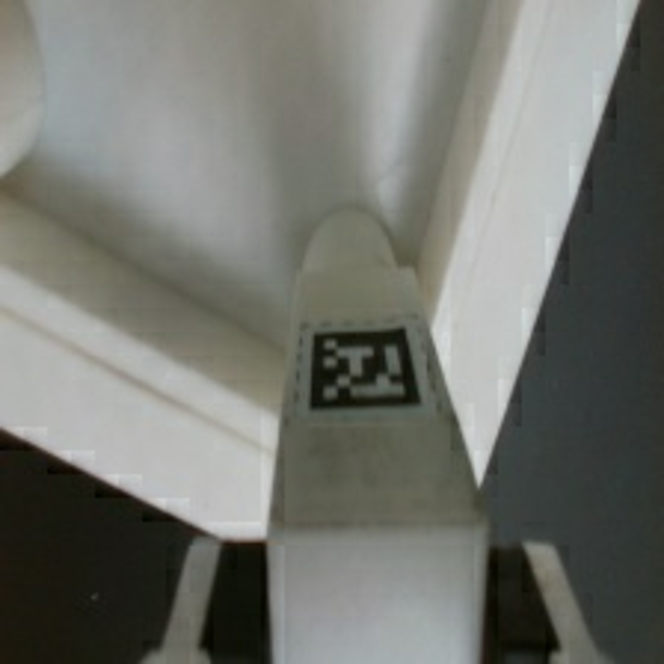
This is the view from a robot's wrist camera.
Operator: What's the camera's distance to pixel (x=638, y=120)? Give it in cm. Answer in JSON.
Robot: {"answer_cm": 15.1}
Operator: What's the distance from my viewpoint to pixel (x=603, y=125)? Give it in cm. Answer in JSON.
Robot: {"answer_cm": 15.1}
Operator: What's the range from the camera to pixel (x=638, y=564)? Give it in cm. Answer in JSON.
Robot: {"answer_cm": 18.9}
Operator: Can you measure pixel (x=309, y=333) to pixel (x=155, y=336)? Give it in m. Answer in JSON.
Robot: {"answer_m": 0.062}
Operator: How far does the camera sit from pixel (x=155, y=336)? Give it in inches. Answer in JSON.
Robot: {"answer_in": 5.4}
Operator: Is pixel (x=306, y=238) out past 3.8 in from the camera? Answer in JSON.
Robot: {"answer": true}
